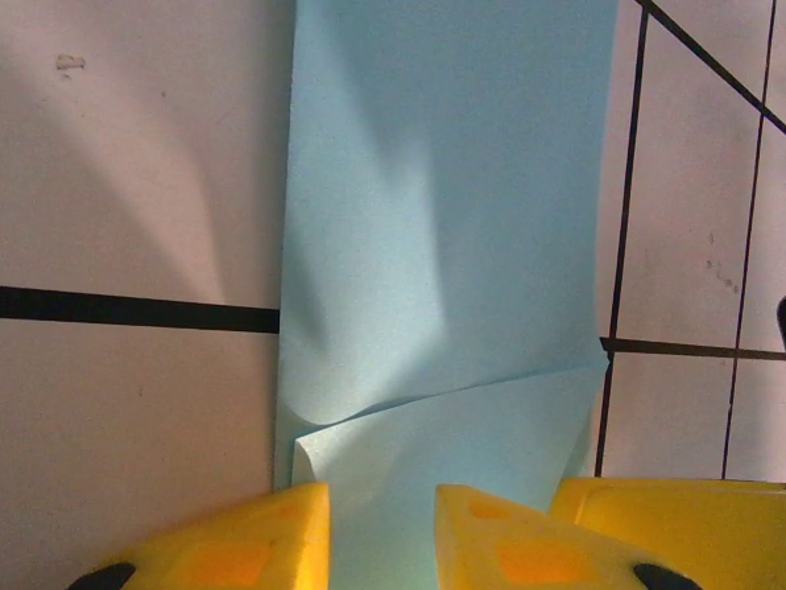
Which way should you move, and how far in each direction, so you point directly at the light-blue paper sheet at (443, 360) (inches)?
Right 0.5 in; up 0.6 in
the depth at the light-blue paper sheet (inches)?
4.4 in
